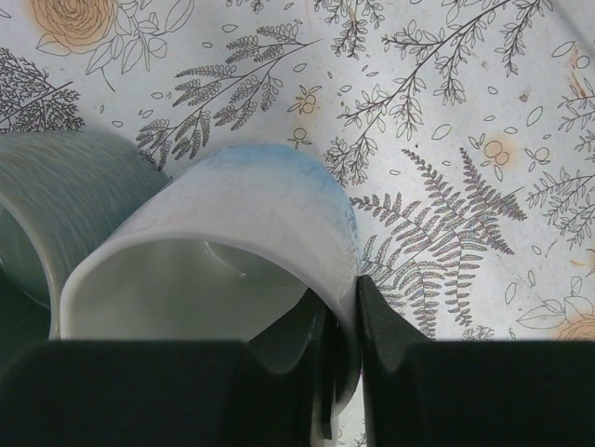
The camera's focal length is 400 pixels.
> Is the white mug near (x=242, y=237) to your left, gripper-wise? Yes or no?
yes
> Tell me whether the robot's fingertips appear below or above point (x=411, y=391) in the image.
above
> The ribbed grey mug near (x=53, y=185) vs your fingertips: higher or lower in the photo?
higher
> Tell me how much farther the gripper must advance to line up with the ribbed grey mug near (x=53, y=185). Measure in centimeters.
approximately 1.5cm
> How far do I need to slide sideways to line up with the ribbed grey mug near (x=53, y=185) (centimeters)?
left: 9.9cm
